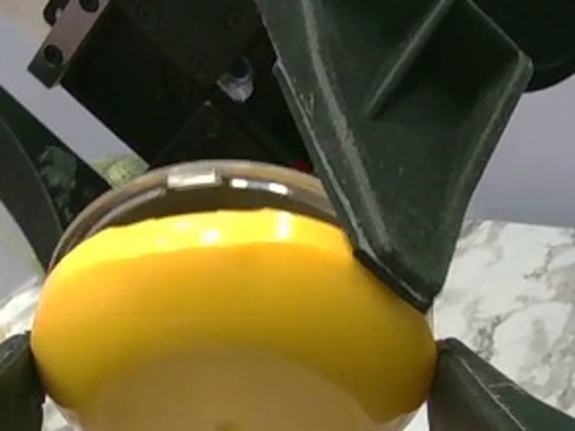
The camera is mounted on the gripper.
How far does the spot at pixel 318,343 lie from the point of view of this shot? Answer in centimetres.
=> About 11.8cm.
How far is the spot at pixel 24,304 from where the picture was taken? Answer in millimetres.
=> About 806mm.
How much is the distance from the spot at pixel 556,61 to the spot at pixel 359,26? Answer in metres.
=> About 0.119m.
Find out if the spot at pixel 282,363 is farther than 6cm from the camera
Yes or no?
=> Yes.
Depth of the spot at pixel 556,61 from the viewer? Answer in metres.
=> About 0.252m.
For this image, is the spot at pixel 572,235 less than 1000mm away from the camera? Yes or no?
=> Yes.
